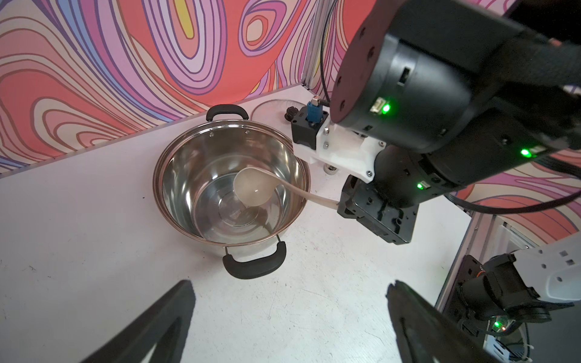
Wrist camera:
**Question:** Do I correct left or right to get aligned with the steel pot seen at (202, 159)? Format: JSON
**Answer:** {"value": "left"}

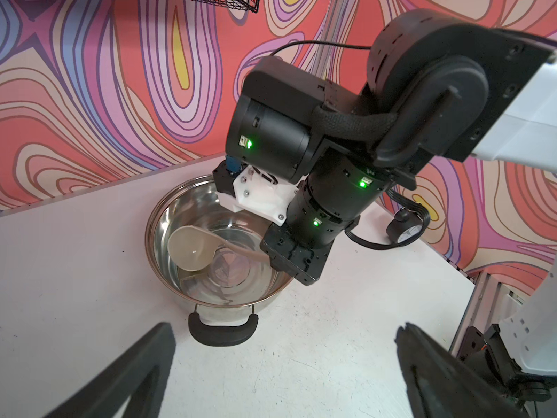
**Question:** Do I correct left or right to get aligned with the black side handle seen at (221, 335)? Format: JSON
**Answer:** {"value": "left"}

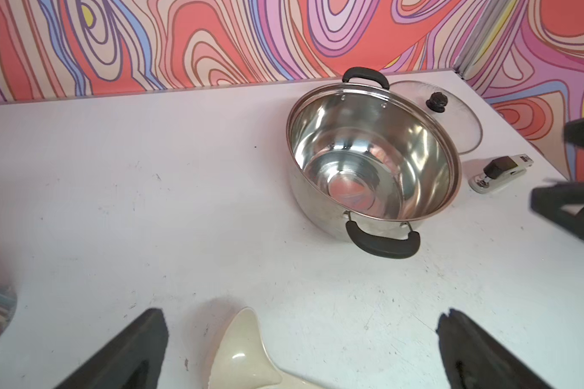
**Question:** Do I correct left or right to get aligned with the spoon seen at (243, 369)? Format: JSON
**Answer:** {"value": "left"}

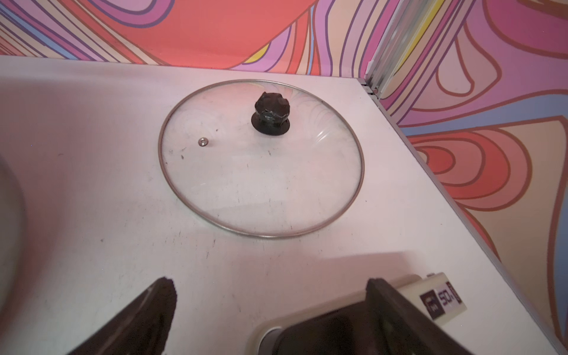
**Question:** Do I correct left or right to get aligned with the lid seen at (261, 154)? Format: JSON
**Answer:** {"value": "left"}

